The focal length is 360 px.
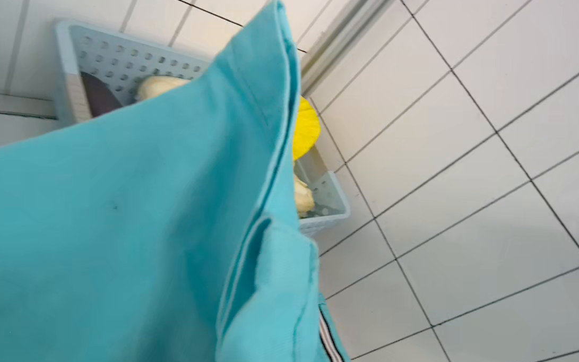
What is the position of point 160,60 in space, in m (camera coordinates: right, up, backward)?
(-0.142, 0.123, -0.383)

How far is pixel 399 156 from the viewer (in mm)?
430

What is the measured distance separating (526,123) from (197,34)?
35.0 centimetres

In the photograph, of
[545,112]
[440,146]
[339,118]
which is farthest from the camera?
[339,118]

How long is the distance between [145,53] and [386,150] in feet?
0.96

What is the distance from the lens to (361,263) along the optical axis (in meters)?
0.46

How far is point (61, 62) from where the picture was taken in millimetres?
282

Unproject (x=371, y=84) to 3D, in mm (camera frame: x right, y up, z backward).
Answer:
(101, 113, -457)

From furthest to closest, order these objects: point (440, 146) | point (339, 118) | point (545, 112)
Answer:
point (339, 118)
point (440, 146)
point (545, 112)

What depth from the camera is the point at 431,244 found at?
405 millimetres

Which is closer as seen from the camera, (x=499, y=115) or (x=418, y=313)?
(x=499, y=115)

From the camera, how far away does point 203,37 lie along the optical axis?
409 mm

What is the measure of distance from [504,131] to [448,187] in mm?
73

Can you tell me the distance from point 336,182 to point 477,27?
0.711 ft

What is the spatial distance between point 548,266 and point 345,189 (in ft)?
0.71

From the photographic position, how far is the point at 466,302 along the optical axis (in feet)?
1.27

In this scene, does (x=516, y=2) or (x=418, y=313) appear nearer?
(x=516, y=2)

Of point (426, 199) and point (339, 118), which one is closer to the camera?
point (426, 199)

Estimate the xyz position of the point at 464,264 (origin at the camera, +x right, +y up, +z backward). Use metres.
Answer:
(0.182, -0.082, -0.387)

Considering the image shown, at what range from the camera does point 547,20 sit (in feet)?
1.14

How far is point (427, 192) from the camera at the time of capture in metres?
0.41

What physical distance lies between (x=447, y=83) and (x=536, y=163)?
0.12m

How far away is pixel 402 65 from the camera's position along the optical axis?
433 mm
